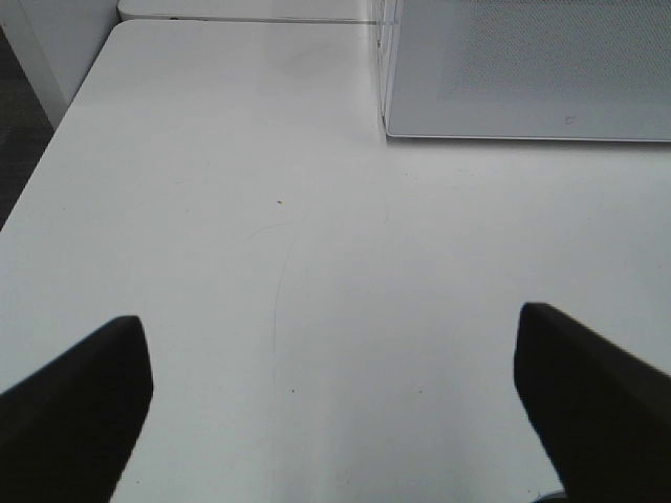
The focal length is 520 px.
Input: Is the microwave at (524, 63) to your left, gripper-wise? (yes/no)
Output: No.
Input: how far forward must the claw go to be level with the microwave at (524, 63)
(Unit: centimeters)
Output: Around 37.8 cm.
